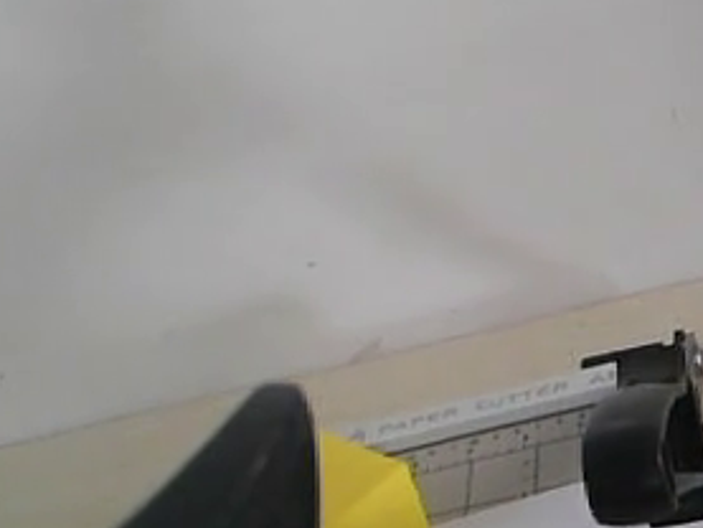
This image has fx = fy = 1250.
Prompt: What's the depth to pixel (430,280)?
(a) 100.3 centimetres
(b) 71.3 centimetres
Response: (b) 71.3 centimetres

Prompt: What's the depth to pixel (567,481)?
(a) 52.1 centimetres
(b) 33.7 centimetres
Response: (a) 52.1 centimetres

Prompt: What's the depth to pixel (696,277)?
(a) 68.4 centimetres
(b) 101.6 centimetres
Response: (a) 68.4 centimetres

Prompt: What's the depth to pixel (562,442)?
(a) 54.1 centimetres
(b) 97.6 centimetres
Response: (a) 54.1 centimetres

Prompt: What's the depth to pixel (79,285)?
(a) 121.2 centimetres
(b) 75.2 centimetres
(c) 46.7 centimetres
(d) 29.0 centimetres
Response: (b) 75.2 centimetres

